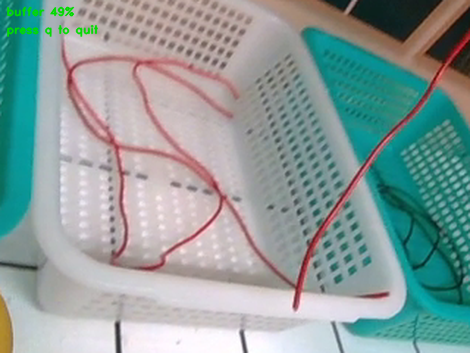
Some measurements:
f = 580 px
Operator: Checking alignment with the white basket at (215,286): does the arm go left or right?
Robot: left
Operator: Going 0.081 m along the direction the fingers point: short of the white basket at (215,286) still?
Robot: Yes
